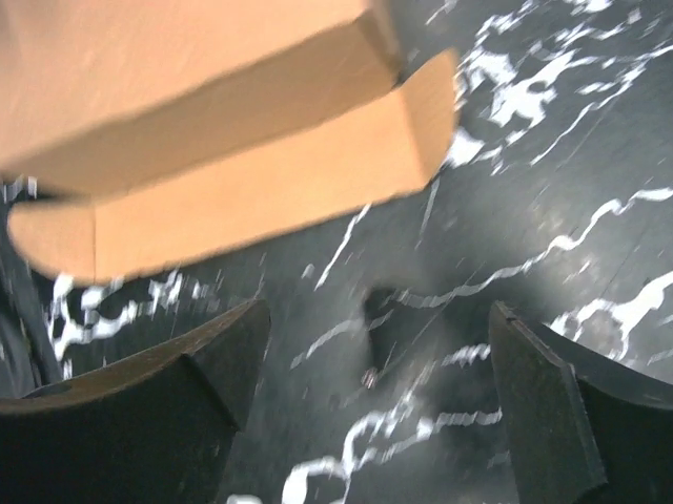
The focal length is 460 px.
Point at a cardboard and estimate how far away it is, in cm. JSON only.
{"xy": [357, 162], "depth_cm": 20.8}
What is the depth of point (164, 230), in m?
0.231
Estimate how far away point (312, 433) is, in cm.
20.9
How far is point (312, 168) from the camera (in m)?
0.213
